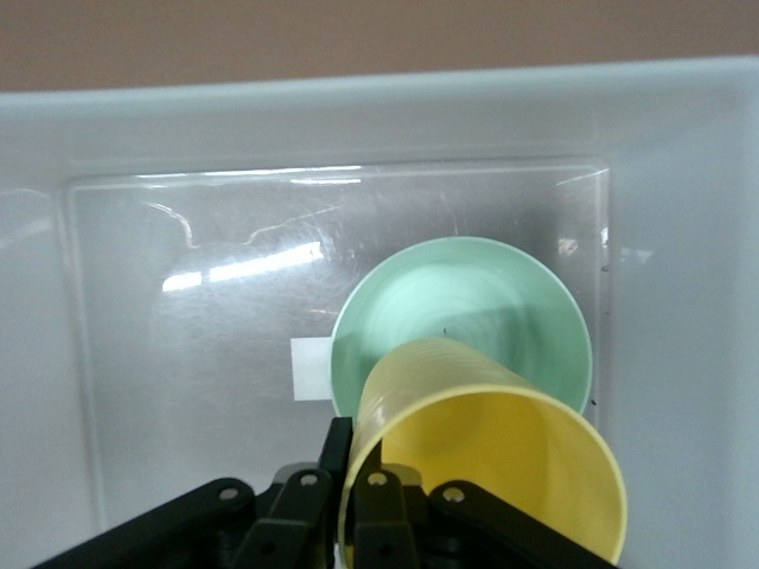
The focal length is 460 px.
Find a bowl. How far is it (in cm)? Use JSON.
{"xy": [474, 307], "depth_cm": 25.0}
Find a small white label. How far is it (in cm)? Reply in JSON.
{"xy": [308, 369], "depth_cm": 25.7}
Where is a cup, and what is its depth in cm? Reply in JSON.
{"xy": [498, 464], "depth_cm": 19.0}
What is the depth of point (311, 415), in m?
0.259
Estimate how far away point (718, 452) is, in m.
0.180
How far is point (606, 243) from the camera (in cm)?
24.7
